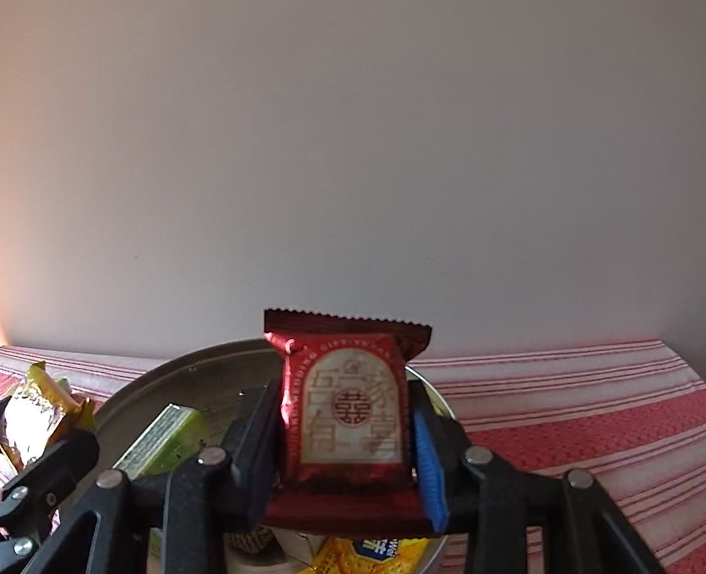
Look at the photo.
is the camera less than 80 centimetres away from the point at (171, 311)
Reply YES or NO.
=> YES
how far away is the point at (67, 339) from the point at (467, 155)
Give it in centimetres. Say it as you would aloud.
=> sixty-one centimetres
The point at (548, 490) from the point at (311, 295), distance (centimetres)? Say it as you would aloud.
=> thirty-two centimetres
